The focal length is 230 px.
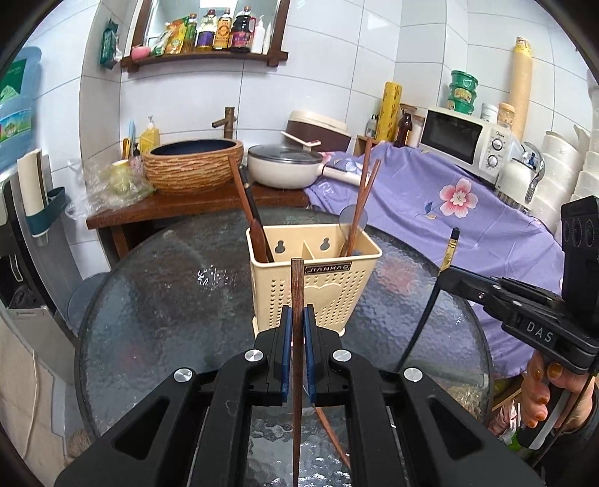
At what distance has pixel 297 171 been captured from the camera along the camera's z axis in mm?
741

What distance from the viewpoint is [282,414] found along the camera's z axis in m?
0.224

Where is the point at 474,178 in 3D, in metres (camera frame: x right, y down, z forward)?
(0.714, -0.301, 0.699)

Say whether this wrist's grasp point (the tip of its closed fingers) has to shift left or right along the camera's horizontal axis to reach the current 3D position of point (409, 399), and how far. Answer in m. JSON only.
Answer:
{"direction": "right", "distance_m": 0.034}

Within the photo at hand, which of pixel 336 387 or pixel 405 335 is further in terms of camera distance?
pixel 405 335

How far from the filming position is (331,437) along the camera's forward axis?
7.80 inches

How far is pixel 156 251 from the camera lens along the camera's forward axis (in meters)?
0.441

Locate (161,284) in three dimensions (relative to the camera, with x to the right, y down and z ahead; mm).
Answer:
(-255, 60, 369)

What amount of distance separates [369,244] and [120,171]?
82.8 cm

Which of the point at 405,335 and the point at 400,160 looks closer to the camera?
the point at 405,335

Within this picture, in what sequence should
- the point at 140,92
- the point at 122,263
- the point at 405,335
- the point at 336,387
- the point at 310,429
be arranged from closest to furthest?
the point at 336,387, the point at 310,429, the point at 405,335, the point at 122,263, the point at 140,92

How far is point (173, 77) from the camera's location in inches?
27.18

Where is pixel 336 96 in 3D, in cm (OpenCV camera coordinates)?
(20.3, -84.4, 103.4)

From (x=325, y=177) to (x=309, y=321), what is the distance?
2.588 ft

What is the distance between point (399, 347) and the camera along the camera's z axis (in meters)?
0.320

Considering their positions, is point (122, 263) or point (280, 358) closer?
point (280, 358)

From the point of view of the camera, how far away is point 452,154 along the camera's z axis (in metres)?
0.777

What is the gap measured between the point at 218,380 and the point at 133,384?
0.274 meters

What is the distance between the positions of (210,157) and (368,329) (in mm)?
634

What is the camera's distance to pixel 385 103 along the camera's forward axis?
3.222ft

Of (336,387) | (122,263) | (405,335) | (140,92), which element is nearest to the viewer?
(336,387)

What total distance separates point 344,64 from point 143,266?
1.299 meters

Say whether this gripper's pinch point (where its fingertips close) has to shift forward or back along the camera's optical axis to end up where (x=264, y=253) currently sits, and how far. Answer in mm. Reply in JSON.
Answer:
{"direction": "forward", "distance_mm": 126}

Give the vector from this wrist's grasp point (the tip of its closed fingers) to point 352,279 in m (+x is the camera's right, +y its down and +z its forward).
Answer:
(0.060, -0.003, 0.124)

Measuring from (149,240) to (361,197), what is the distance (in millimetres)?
484

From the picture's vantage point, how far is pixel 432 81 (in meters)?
0.804

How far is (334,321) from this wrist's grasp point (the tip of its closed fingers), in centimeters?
19.2
